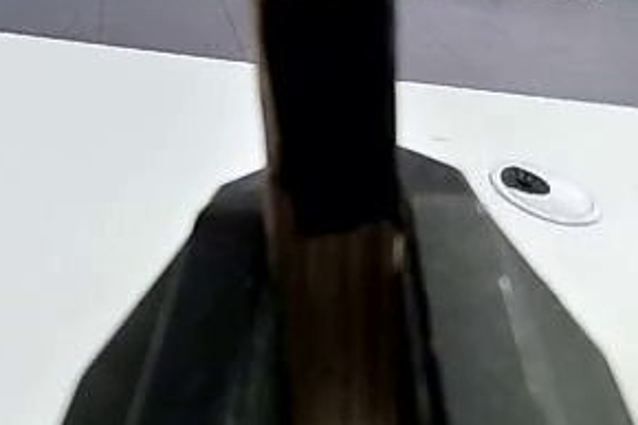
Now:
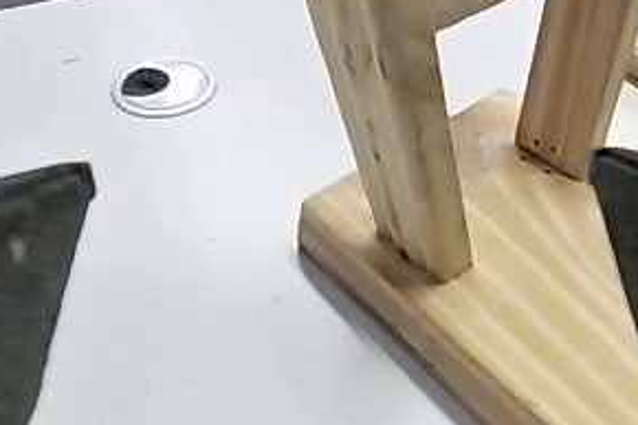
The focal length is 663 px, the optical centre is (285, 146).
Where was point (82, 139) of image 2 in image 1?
hidden
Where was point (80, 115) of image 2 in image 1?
hidden
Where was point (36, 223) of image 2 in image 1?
on the gripper
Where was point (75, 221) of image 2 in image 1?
on the gripper
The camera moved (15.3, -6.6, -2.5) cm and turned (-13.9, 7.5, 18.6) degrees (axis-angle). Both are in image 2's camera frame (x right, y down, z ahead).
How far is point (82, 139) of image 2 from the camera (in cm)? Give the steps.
Match in image 1: hidden, so can't triangulate
Estimated depth ≈ 35.7 cm
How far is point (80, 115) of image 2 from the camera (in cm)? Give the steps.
Match in image 1: hidden, so can't triangulate
Estimated depth ≈ 37.3 cm
